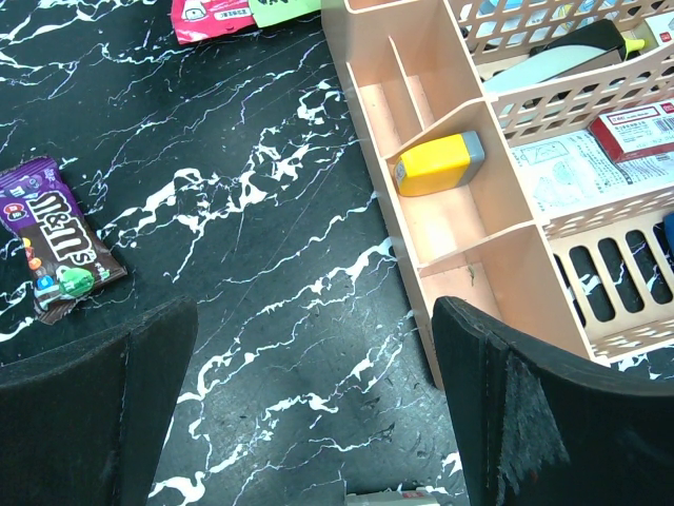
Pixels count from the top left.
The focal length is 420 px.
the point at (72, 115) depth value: 33.7 cm
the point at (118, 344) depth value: 9.4 cm
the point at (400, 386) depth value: 28.8 cm
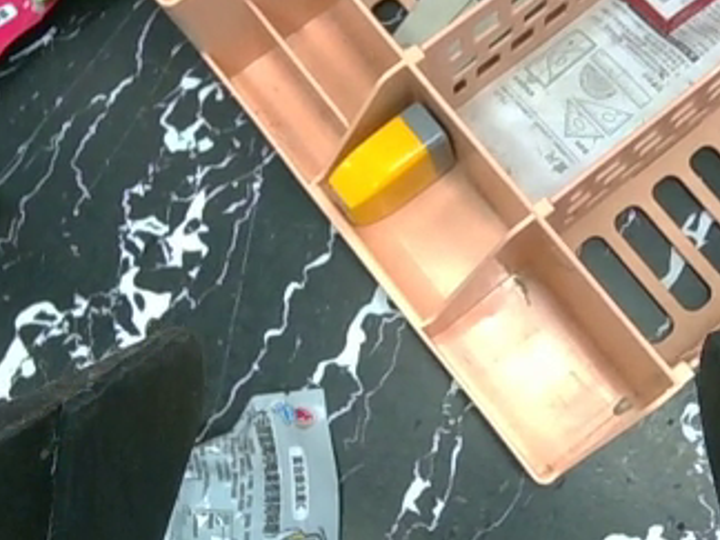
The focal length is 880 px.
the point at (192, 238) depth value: 43.8 cm
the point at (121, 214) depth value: 44.6 cm
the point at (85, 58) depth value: 46.4 cm
